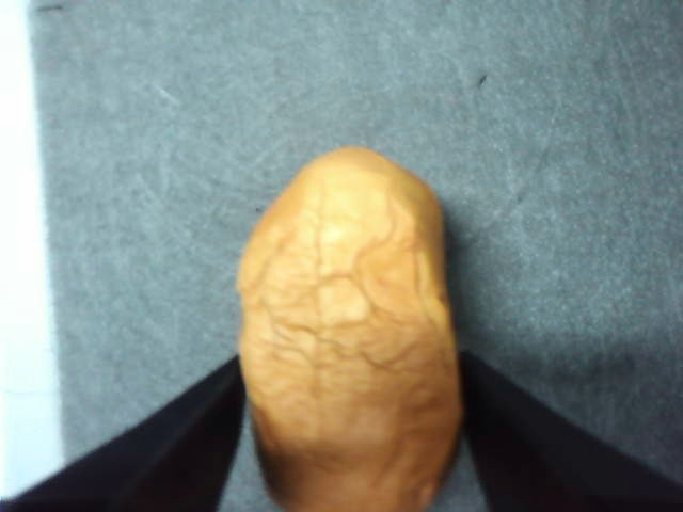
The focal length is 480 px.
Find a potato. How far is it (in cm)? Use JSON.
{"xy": [347, 340], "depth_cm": 9.3}
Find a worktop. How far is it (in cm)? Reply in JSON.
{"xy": [556, 160], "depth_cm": 14.8}
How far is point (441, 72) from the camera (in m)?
0.153
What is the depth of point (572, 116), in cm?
14.9
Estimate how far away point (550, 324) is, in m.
0.142
